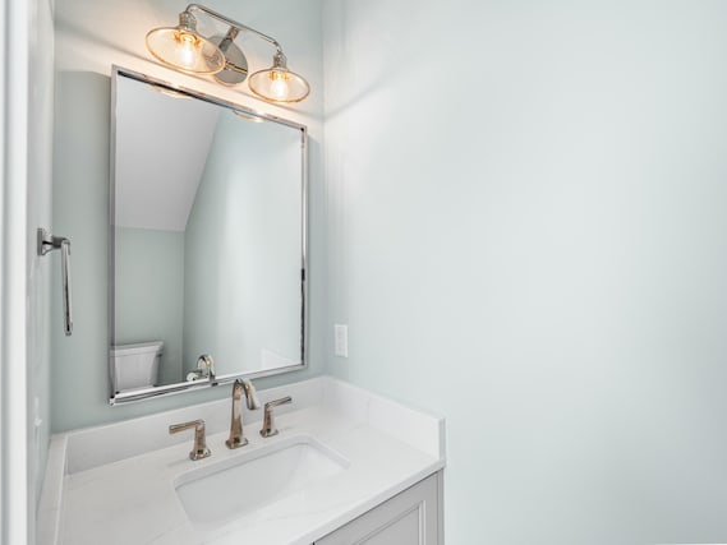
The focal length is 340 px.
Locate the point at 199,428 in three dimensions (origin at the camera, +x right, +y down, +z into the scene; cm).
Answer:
(-48, 45, 97)

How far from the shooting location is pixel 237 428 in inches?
40.8

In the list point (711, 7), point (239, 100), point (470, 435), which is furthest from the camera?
point (239, 100)

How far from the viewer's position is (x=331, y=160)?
139 cm

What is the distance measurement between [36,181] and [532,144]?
3.07 feet

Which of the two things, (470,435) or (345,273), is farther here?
(345,273)

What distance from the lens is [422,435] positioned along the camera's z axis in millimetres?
1012

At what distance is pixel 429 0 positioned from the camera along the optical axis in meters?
1.04

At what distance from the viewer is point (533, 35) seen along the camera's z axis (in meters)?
0.82

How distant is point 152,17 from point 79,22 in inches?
8.1

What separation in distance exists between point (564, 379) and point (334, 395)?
2.70 feet

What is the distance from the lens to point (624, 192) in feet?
2.29

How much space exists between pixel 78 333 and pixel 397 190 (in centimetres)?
101

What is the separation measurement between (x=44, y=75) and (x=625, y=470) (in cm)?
136

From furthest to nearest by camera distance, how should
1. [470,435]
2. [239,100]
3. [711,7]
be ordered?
[239,100] → [470,435] → [711,7]

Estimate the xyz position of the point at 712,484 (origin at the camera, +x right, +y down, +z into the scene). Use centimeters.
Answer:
(59, 36, 61)

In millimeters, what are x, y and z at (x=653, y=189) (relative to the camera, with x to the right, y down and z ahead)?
(542, -156, 666)

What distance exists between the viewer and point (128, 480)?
844mm

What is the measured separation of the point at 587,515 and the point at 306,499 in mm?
608

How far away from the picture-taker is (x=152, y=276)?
3.32 ft

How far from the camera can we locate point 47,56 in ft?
2.35

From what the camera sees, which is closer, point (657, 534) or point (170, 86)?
point (657, 534)

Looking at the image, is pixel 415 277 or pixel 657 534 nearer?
pixel 657 534
